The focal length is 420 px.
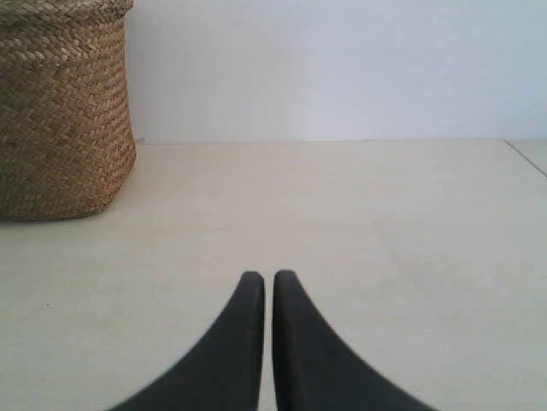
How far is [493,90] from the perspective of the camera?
691mm

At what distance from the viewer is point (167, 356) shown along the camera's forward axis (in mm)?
342

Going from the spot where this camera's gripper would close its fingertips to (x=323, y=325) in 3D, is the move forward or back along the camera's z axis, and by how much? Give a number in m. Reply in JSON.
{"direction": "back", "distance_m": 0.035}

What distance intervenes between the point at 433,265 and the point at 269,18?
42.1 centimetres

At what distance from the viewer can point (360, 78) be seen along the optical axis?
677 millimetres

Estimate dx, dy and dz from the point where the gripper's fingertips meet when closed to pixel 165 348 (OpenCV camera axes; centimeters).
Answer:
(-8.7, 10.0, 22.8)

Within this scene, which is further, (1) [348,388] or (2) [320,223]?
(2) [320,223]

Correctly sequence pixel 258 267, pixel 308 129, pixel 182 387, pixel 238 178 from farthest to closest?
pixel 308 129, pixel 238 178, pixel 258 267, pixel 182 387

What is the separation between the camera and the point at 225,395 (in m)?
0.061

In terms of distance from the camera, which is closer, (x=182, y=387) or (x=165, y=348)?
(x=182, y=387)

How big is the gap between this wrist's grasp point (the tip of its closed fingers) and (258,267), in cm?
32.1

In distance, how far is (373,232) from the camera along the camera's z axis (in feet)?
1.604

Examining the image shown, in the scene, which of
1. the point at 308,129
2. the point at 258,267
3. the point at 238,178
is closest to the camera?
the point at 258,267

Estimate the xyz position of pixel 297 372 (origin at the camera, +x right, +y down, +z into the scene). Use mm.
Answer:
(4, 30, 70)

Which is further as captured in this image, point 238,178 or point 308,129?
point 308,129

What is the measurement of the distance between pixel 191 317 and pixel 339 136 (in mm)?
447

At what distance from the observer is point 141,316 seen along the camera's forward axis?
0.381 metres

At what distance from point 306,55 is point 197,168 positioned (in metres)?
0.243

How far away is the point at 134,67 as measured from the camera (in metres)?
0.663

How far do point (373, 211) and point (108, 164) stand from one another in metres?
0.337

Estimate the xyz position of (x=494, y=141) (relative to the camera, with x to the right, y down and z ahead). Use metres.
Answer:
(0.377, -0.077, 0.719)

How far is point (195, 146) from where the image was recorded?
718 mm

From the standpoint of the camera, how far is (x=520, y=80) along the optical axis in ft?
2.245

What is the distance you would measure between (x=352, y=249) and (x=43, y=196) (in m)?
0.363

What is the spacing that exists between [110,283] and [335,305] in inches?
8.68

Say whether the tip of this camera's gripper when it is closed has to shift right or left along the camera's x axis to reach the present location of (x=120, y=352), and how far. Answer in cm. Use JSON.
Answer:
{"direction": "left", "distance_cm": 12.2}

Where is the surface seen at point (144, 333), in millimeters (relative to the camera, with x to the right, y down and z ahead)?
(-109, 125, 363)
